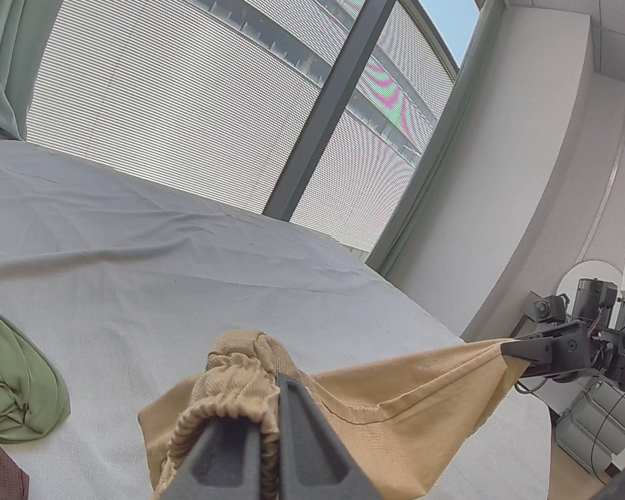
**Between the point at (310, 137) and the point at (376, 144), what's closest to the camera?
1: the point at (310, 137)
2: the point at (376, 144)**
1

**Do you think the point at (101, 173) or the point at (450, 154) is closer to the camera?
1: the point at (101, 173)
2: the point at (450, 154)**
1

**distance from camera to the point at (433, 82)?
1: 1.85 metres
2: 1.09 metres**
1

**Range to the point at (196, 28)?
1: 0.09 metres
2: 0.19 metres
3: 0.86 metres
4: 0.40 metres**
3

